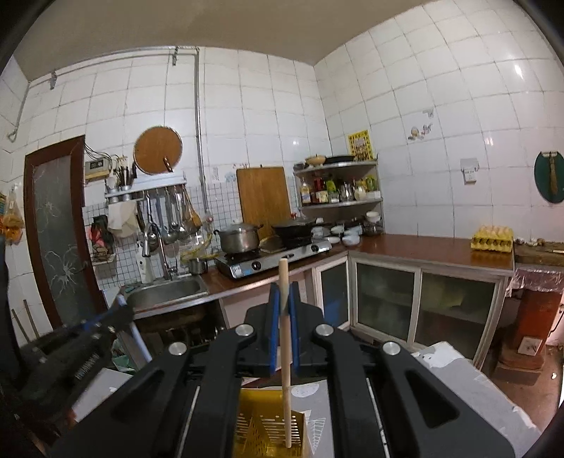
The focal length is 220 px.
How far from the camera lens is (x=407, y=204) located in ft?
5.069

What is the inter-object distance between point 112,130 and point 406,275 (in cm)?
216.3

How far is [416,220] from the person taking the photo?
1.497 m

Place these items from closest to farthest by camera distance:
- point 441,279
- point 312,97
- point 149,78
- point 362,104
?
point 441,279 → point 149,78 → point 362,104 → point 312,97

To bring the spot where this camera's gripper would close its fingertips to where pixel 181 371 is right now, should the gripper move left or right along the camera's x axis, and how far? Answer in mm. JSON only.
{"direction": "left", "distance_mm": 35}

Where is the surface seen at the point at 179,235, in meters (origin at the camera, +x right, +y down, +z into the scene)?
(-0.682, 0.028, 1.329)

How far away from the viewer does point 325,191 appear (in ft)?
5.930

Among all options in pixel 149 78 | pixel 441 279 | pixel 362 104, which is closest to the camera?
pixel 441 279

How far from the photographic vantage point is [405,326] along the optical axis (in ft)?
3.709

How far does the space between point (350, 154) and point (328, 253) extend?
3.534 feet

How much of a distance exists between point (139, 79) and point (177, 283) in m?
1.598

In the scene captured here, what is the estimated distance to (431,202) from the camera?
1.355 m

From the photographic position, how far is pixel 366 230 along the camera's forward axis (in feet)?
5.892

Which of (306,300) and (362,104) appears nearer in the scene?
(306,300)

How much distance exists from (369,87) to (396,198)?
1.043m

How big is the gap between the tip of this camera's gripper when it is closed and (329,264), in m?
1.286

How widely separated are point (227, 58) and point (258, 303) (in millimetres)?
2058

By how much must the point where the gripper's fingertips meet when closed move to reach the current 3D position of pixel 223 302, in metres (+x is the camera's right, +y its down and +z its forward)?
(-0.302, 0.321, 0.900)

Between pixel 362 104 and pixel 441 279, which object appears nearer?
pixel 441 279

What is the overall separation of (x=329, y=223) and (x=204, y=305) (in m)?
1.364

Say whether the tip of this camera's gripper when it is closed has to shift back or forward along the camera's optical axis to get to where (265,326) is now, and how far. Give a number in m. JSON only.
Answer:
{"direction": "back", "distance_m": 0.045}

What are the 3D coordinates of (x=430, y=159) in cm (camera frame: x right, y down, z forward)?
(110.3, -53.4, 128.1)

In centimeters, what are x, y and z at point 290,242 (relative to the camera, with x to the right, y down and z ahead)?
(5.2, 7.5, 146.1)

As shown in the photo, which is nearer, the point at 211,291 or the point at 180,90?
the point at 211,291

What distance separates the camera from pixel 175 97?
4.286 ft

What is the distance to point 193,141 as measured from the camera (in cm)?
142.1

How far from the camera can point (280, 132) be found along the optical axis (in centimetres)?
181.5
